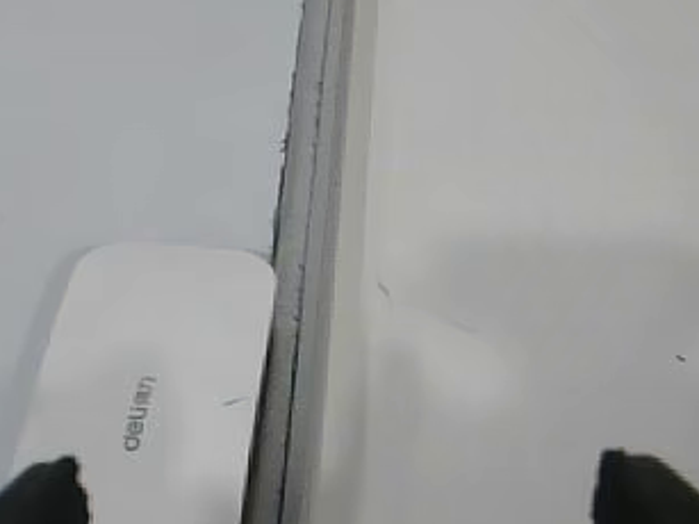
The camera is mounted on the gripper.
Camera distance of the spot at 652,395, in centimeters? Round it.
35
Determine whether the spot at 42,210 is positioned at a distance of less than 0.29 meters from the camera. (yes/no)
No.
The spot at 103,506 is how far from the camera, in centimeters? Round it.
28
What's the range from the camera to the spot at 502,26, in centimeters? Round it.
45
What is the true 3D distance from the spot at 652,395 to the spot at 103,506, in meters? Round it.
0.18
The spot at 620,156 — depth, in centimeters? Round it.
41
